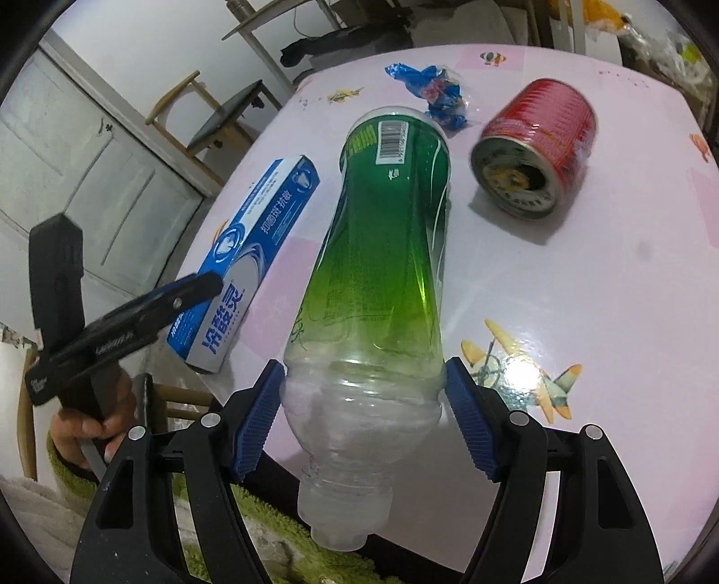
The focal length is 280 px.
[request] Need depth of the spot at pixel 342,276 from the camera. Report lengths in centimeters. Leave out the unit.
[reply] 9.9
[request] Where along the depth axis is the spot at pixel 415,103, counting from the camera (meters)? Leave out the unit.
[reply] 0.218
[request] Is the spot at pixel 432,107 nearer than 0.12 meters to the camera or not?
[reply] No.
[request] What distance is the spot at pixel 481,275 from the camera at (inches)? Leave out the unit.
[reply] 5.1
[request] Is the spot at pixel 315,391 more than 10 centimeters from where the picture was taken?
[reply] No.
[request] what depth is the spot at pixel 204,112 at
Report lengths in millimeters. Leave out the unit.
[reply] 1009
